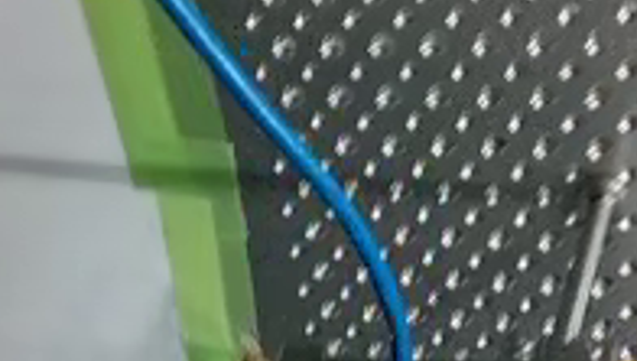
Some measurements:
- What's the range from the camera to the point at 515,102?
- 358 millimeters.
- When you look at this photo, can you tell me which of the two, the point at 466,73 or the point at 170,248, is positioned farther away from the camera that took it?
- The point at 170,248.
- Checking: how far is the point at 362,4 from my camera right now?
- 365 millimeters.
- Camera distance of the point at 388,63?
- 371 millimeters.
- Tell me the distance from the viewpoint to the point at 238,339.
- 458 millimeters.
